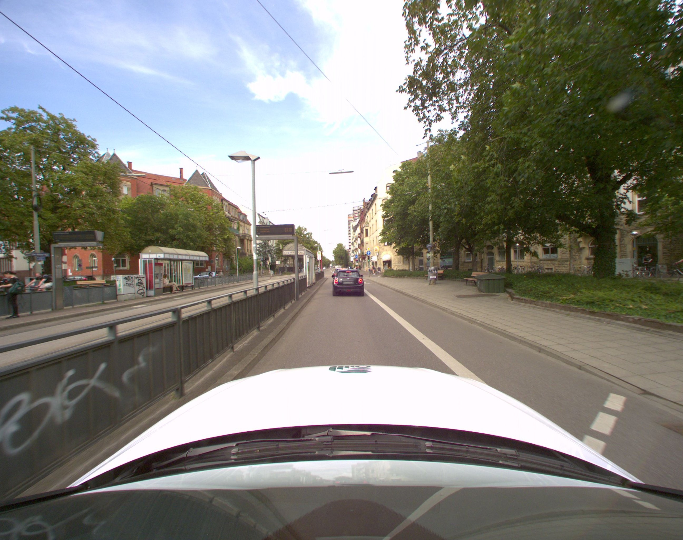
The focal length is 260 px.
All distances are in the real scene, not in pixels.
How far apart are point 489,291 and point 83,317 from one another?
641 inches

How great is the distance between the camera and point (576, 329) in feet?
18.0

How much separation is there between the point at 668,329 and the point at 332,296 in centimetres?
1083

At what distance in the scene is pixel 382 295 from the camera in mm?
14014

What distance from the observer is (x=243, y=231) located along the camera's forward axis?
66272mm

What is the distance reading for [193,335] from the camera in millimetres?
3089

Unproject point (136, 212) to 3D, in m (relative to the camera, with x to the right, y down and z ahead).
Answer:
(-24.00, -6.31, 29.24)

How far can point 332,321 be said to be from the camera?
7.28 metres

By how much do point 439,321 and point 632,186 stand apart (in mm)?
6281

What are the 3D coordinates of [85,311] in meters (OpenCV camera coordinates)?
(-9.81, 1.59, 9.62)

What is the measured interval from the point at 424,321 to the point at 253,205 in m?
5.44

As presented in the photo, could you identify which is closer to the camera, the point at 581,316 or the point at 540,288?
the point at 581,316

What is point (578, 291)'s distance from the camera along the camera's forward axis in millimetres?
7632

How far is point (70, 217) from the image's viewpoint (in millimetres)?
22990

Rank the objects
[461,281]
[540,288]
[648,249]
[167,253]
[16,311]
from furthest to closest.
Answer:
[648,249] → [461,281] → [167,253] → [16,311] → [540,288]

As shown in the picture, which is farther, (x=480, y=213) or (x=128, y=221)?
(x=128, y=221)

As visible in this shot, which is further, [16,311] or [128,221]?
[128,221]

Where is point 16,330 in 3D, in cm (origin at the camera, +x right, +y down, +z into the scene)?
(-918, 171, 712)

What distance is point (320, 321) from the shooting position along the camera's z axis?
717 centimetres

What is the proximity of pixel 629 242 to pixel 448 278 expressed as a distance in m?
18.3

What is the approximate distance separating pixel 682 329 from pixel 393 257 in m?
43.8

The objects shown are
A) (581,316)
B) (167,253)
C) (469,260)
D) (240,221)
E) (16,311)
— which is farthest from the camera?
(240,221)

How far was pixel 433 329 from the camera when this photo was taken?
6337 mm
